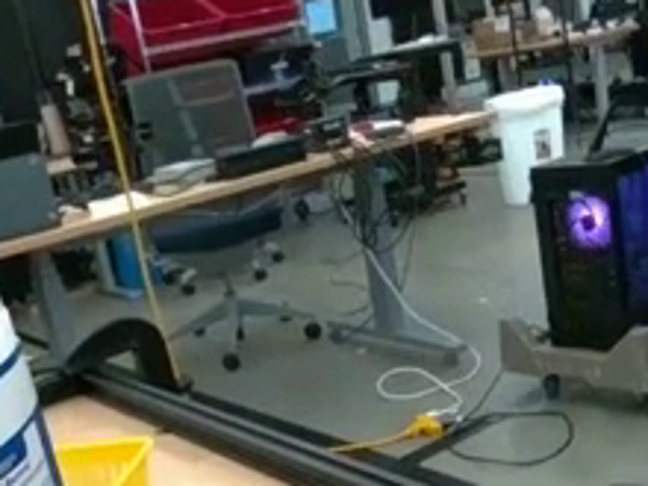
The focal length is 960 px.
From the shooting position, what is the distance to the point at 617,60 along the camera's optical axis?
16.275 ft

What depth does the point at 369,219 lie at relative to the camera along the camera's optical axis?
2986mm

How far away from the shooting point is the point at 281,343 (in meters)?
3.311

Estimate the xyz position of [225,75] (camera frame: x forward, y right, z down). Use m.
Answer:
(3.060, -0.314, -0.517)

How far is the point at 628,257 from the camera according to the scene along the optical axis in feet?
7.677

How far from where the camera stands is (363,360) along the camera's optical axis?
2.986 meters

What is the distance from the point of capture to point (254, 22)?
11.856 ft

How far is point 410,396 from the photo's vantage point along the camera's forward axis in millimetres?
2592

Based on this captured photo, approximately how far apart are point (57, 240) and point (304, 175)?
64.6 centimetres

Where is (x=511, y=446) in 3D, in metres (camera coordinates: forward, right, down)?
(2.194, 0.433, 0.474)

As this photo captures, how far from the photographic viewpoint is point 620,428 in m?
2.212

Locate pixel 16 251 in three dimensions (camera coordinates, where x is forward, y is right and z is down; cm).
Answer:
(198.4, -64.8, 2.0)

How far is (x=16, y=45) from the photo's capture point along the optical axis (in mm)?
3930

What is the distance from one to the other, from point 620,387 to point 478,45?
2.862m

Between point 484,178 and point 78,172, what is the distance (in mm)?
2281

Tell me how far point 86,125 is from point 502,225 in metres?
1.942

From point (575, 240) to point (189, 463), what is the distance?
6.320 ft

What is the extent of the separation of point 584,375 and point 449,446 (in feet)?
1.257
